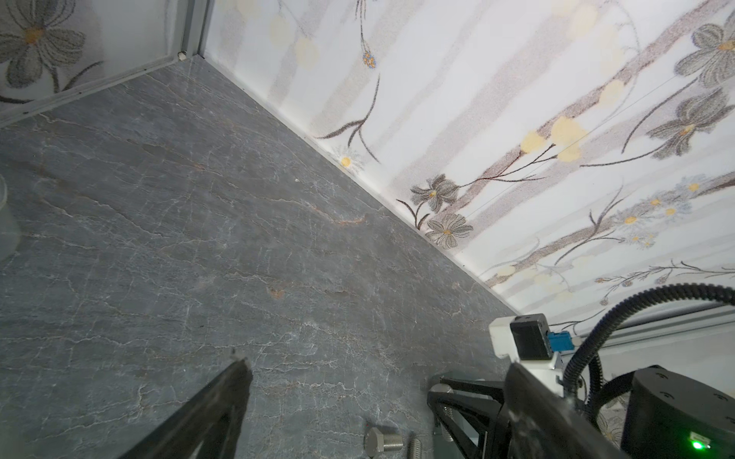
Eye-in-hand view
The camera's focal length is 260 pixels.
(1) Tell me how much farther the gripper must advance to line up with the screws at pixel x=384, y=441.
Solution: 103 mm
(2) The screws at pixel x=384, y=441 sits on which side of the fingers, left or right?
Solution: Right
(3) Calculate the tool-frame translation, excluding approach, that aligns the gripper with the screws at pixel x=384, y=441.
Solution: Right: 12 mm, then down: 265 mm
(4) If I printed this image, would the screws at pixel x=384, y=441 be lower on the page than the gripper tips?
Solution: Yes
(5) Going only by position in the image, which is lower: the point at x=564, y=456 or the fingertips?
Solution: The point at x=564, y=456
